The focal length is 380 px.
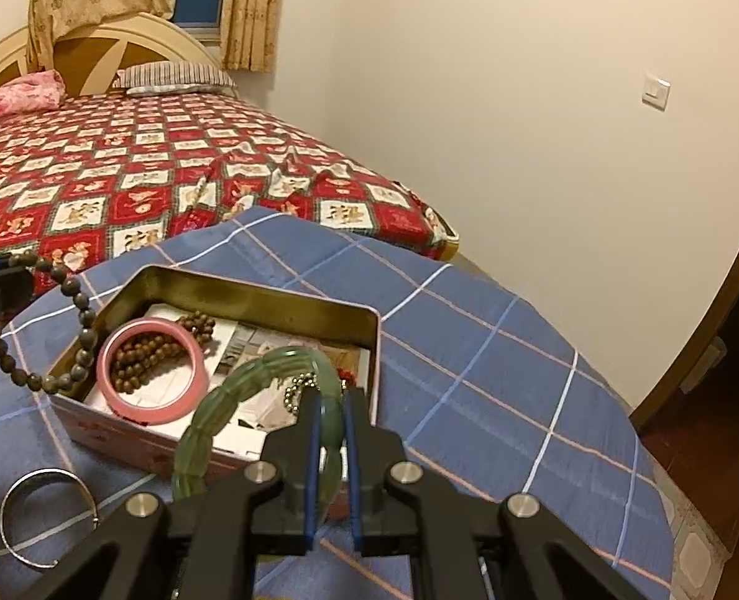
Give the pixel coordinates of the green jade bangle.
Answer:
[241,382]

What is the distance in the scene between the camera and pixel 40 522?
127mm

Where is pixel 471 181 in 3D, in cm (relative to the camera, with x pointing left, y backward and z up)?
(-44.7, -155.1, 50.9)

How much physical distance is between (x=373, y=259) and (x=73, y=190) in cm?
47.3

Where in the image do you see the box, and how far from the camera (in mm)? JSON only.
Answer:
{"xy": [253, 295], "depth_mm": 293}

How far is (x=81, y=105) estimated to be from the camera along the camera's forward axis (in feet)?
3.919

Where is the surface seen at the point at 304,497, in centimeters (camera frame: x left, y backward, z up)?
(1.2, -6.7, -3.9)

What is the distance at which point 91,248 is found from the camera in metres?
0.360

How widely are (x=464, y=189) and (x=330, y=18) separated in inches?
62.17

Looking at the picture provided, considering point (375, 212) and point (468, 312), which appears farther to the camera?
point (375, 212)

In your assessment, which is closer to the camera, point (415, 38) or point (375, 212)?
point (375, 212)

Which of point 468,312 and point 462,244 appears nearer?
point 468,312

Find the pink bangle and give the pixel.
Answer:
[154, 370]

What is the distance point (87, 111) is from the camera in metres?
1.099

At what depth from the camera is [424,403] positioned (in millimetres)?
286

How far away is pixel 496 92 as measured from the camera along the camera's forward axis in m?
1.320

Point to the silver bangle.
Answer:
[45,519]

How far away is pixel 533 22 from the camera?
3.501 ft

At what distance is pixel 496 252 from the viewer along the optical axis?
1.525 m

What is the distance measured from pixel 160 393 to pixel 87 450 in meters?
0.069

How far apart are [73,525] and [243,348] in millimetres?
189

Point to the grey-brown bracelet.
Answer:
(82, 308)

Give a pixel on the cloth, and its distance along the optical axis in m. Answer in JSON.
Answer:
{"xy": [465, 351], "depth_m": 0.345}
